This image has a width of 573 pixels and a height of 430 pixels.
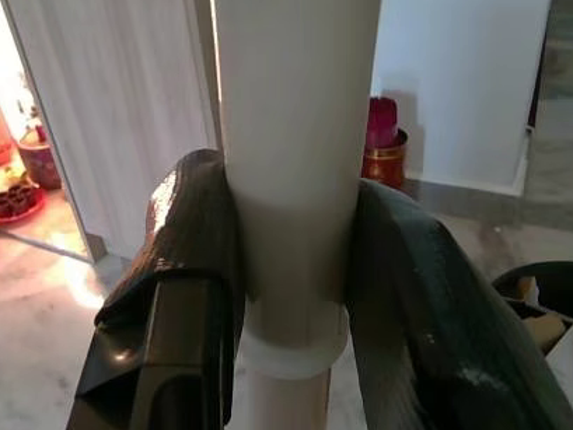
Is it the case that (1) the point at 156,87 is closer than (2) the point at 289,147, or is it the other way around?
(2) the point at 289,147

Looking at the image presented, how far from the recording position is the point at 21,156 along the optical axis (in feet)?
5.050

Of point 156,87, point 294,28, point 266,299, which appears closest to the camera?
point 294,28

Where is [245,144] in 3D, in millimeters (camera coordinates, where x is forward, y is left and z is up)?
(79, 6, 10)

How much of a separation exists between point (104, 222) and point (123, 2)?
52.0 centimetres

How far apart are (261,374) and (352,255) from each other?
0.105 ft

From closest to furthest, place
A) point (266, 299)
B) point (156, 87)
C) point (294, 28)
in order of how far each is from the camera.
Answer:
point (294, 28) < point (266, 299) < point (156, 87)

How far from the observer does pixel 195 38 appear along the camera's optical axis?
0.826 meters

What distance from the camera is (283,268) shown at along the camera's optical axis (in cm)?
9.0

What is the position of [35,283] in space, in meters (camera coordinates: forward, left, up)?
(1.277, 0.566, -0.155)

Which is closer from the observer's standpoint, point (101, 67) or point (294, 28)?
point (294, 28)

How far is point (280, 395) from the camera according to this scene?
11.3cm

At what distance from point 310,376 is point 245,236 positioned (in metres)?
0.035

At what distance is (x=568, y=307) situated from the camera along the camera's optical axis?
33.68 inches

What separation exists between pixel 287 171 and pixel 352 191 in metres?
0.012

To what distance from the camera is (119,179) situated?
3.597 ft

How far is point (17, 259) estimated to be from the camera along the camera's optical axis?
52.83 inches

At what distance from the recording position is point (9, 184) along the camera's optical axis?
5.125ft

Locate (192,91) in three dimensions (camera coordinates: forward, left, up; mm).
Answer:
(884, 148, 195)

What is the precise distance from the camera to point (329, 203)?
0.084 m

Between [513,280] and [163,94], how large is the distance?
59.4 centimetres

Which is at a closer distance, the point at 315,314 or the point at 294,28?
the point at 294,28
